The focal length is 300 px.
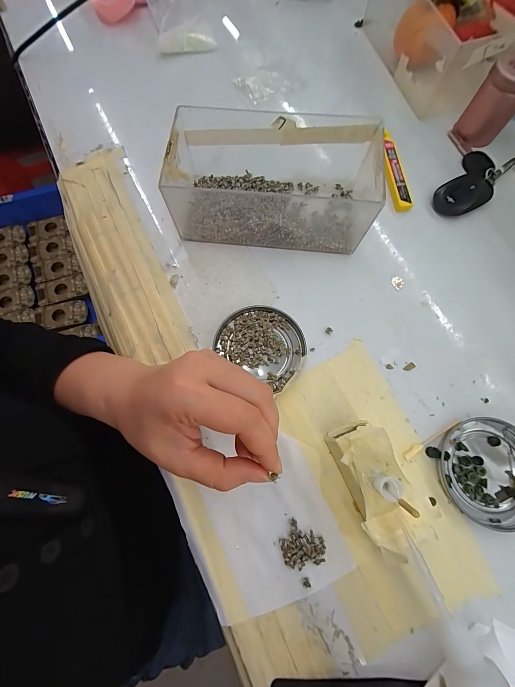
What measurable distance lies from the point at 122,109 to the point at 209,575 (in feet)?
2.03

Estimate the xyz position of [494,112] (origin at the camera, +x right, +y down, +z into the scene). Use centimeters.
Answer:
(23.8, -23.4, 31.1)

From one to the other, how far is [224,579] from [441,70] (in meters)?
0.51

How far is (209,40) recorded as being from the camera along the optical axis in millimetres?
375

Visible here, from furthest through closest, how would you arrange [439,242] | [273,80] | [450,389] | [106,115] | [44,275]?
1. [44,275]
2. [106,115]
3. [273,80]
4. [439,242]
5. [450,389]

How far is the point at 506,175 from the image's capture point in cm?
32.9

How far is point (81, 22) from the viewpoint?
0.36 m

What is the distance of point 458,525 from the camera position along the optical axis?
234 millimetres

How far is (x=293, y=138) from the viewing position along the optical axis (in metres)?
0.28

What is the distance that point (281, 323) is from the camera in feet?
0.90

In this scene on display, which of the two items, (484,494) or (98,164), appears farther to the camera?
(98,164)

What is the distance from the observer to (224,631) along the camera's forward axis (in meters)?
0.21

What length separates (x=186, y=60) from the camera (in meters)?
0.39

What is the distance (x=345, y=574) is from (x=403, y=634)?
0.05m

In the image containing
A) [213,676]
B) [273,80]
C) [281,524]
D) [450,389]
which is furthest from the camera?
[213,676]

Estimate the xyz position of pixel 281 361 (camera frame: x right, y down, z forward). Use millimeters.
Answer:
(20, 15, 265)

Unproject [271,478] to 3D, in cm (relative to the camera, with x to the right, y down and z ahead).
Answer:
(0.8, 8.0, 17.6)

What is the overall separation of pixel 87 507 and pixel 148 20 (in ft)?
1.90

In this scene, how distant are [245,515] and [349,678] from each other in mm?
120

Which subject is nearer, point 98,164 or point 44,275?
point 98,164

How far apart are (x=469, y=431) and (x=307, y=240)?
0.711ft

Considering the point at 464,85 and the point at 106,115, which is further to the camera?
the point at 106,115

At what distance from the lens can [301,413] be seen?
0.827 ft
